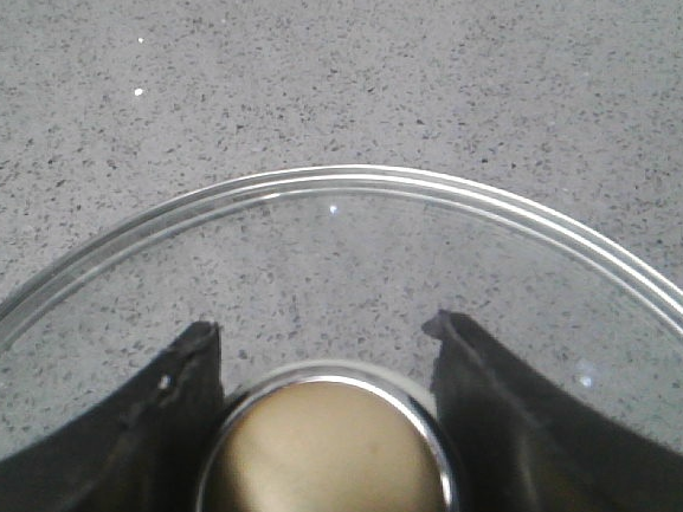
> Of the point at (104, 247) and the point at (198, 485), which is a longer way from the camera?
the point at (104, 247)
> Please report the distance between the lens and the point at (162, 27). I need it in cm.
around 29.5 cm
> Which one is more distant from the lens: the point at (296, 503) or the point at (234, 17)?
the point at (234, 17)
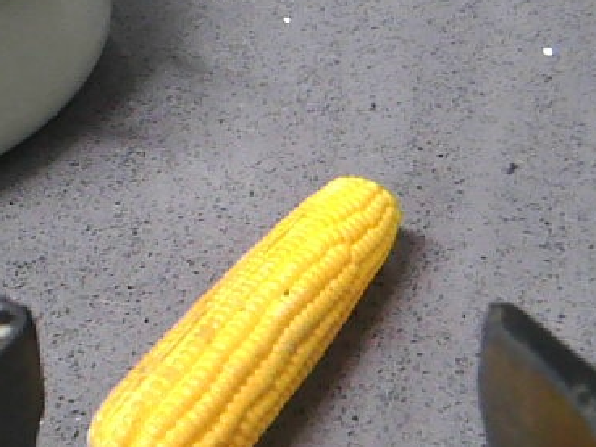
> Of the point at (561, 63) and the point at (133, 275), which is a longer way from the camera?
the point at (561, 63)
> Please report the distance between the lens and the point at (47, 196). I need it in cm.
around 39.4 cm
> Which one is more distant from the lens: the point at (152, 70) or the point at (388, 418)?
the point at (152, 70)
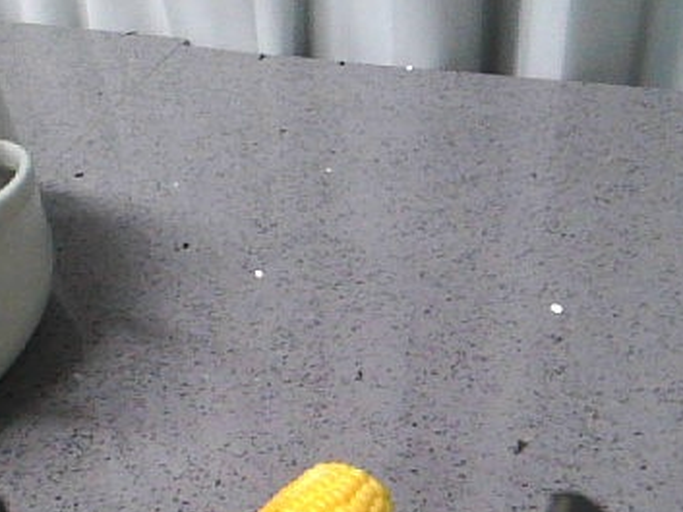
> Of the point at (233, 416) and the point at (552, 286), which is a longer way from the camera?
the point at (552, 286)
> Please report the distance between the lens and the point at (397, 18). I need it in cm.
around 68.4 cm
